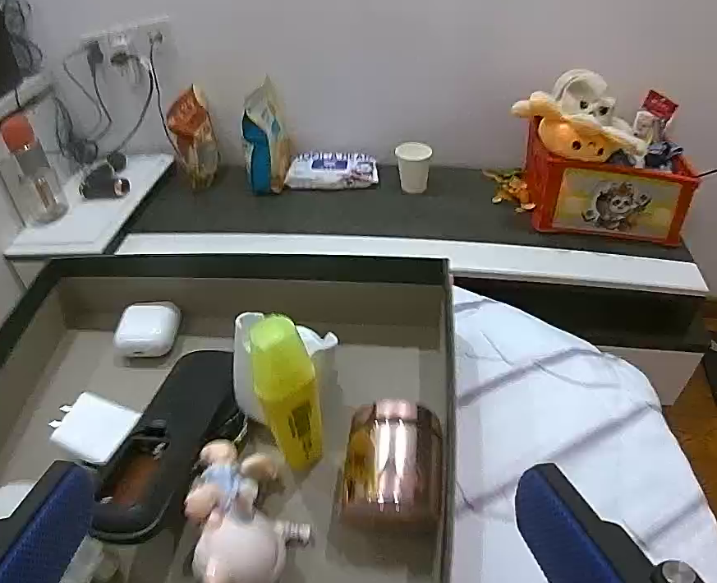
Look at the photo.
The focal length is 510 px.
please estimate depth for pixel (406, 110)
Give it in cm.
Around 107 centimeters.

Give an estimate of the distance between pixel (30, 11) and pixel (499, 386). Give it in cm.
Somewhere around 134 centimeters.

Estimate the distance between the camera and pixel (590, 229). Give it in cm.
Approximately 91 centimeters.

Does pixel (301, 571) appear closer to the camera than pixel (499, 386) in this picture?
Yes.

